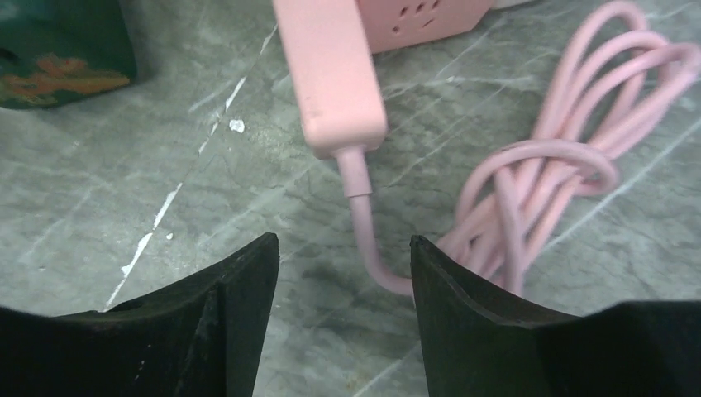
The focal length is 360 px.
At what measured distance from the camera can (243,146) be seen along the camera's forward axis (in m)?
0.169

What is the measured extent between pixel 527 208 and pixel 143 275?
17.6 cm

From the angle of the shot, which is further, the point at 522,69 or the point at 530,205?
the point at 522,69

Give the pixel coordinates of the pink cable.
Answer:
[562,166]

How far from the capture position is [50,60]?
0.125 m

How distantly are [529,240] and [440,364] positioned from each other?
0.090 metres

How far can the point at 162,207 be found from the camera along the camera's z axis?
0.548 ft

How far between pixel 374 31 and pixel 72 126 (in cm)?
14.3

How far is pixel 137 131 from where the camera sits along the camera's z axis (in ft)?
0.541

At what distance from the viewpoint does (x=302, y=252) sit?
0.173 metres

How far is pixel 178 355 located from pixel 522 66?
0.616 feet

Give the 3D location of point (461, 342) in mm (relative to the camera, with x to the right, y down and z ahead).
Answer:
(22, 30, 75)

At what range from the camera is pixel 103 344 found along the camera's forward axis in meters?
0.047

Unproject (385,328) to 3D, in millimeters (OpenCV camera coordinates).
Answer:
(14, 65, 178)

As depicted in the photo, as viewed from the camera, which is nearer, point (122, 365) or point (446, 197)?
point (122, 365)

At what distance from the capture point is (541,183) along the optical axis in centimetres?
14.9

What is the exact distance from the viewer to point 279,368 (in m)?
0.174

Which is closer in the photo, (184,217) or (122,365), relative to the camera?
(122,365)
